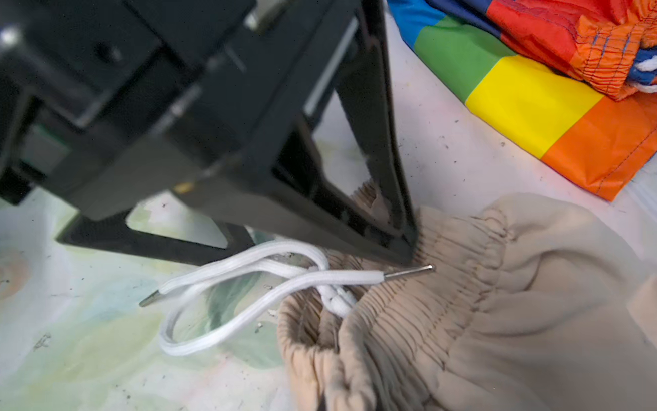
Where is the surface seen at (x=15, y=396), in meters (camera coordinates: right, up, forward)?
(-0.147, -0.084, 0.166)

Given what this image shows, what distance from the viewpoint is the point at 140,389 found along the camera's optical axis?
0.548 feet

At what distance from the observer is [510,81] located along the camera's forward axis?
0.792ft

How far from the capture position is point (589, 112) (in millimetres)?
226

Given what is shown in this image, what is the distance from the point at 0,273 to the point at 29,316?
33 millimetres

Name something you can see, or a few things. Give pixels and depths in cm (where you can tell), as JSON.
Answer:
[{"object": "gathered waistband", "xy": [445, 268]}, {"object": "rainbow-striped shorts", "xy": [587, 39], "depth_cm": 22.4}]

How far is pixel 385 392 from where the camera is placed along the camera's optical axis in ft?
0.420

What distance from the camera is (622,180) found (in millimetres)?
214

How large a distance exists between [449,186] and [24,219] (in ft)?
0.873

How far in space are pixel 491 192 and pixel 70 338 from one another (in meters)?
0.256

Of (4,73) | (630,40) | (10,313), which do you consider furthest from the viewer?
(630,40)

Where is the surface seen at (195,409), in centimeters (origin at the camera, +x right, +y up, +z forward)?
(-6.2, -9.0, 16.3)

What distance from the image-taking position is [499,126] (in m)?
0.247

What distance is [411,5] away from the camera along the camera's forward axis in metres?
0.285

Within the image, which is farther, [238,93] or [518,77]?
[518,77]

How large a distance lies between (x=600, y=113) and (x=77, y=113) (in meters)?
0.289

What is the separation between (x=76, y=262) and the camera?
0.199 meters

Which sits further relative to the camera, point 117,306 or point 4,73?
point 117,306
